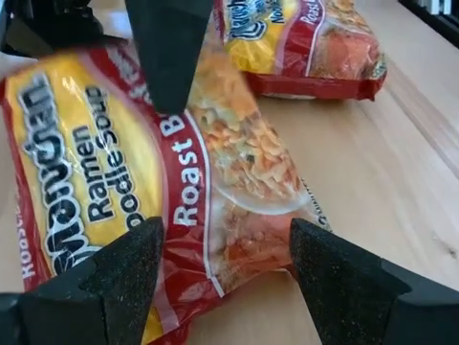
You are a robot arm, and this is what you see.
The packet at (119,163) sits 4 centimetres from the gripper's fingertips.
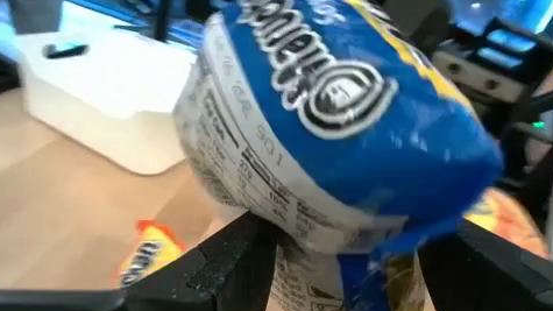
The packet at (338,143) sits 4 centimetres from the gripper's fingertips.
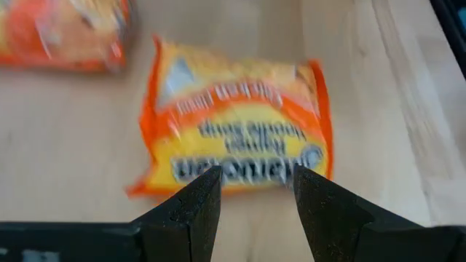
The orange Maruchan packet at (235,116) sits 5 centimetres from the gripper's fingertips.
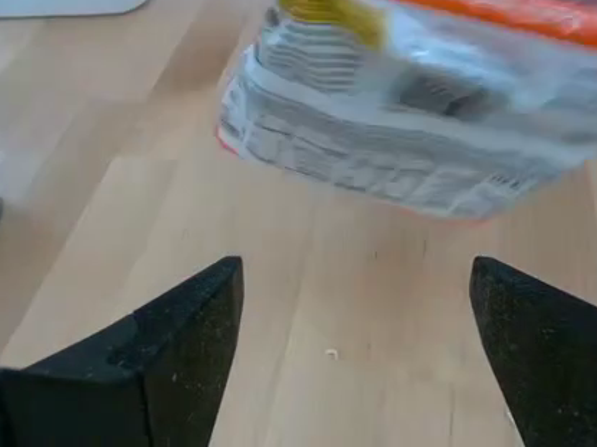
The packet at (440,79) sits 6 centimetres from the gripper's fingertips.
